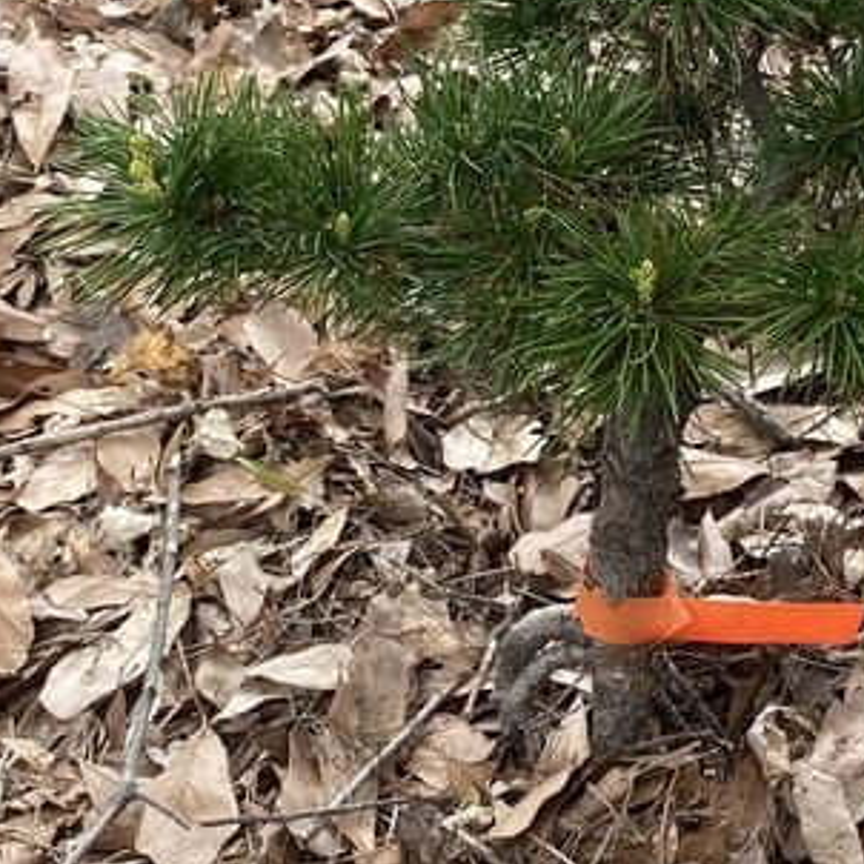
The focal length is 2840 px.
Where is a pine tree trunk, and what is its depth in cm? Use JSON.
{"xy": [630, 567], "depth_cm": 172.3}
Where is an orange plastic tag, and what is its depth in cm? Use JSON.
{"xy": [713, 619], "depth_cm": 175.9}
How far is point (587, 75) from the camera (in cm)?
159.1
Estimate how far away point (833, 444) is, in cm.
209.1
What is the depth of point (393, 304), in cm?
160.9
